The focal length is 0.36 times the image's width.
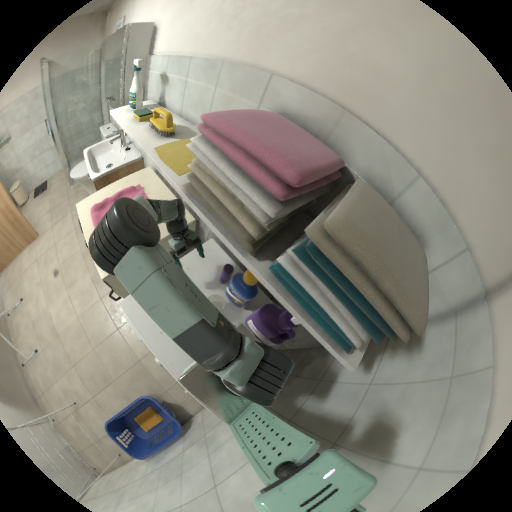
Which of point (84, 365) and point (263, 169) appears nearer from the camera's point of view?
point (263, 169)

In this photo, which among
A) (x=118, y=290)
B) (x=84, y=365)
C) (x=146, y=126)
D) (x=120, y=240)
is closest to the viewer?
(x=120, y=240)

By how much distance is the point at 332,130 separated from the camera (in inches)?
11.98

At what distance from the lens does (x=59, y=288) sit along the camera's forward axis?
1042 mm

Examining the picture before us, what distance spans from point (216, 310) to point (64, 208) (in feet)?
8.994

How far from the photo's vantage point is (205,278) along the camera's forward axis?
31.03 inches

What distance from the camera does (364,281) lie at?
7.85 inches

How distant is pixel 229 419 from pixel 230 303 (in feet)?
1.577

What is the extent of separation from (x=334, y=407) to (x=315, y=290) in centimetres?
43.7

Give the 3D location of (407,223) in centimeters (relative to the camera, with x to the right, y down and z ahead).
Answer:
(32.9, -7.1, 29.8)

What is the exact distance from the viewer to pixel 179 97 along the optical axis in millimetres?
509

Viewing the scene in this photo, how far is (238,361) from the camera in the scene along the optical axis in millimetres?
260

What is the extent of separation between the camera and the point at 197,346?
24.7 cm

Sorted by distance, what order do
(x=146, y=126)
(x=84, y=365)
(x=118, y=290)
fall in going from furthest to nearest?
(x=84, y=365)
(x=118, y=290)
(x=146, y=126)

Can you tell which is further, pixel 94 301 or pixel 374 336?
pixel 94 301

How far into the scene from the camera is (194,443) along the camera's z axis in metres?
0.612

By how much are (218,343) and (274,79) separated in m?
0.568

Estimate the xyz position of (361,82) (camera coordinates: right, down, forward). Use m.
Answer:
(0.207, -0.340, 0.198)

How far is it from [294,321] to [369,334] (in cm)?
21.9

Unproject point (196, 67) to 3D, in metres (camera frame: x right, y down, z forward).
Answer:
(-0.209, -0.664, 0.372)

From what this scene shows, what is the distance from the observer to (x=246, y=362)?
268 mm

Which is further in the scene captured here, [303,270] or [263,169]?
[303,270]

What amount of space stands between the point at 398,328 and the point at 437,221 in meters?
0.251
